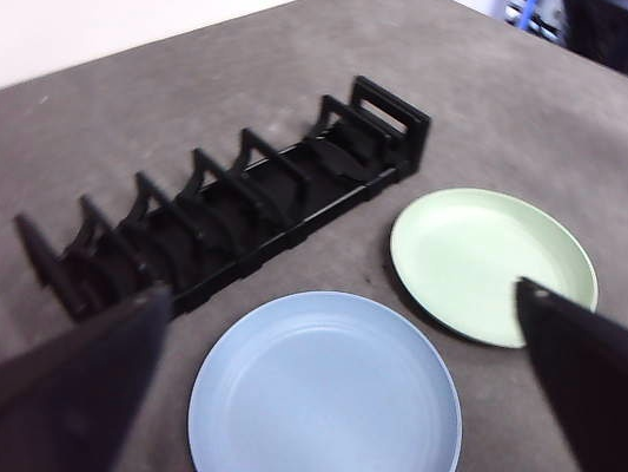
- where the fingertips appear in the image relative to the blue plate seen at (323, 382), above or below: above
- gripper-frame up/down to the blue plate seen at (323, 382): 23 centimeters down
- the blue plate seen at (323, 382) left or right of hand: left
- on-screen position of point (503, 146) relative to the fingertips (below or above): above
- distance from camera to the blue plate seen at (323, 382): 43 centimeters
